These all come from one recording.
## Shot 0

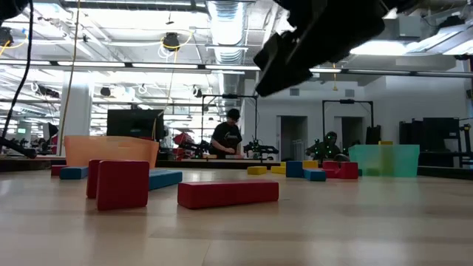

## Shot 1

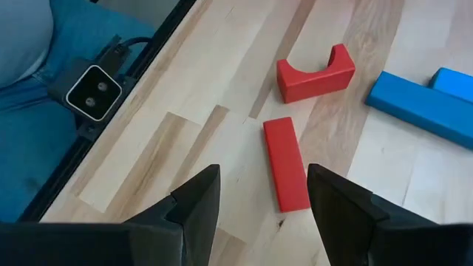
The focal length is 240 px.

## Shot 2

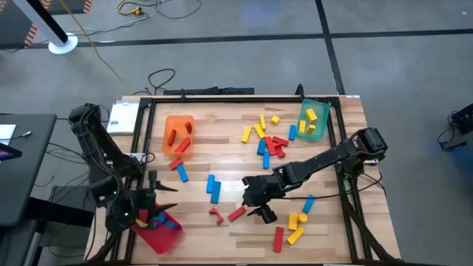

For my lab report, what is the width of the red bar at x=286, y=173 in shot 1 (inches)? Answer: 1.0
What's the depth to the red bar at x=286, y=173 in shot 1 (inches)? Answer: 7.3
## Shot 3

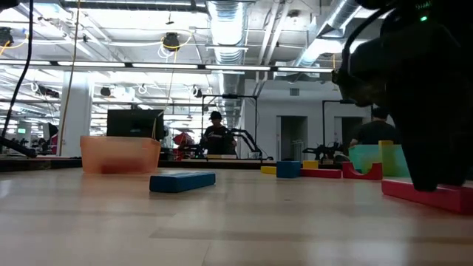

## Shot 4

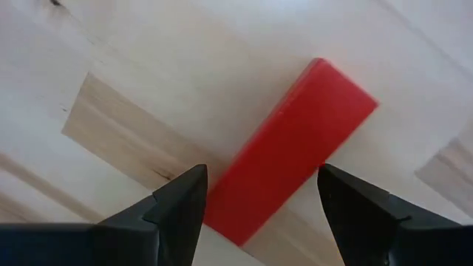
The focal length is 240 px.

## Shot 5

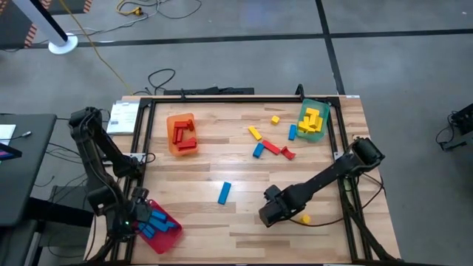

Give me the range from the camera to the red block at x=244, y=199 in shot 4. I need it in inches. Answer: 4.5
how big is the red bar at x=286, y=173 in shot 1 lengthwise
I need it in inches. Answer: 2.9
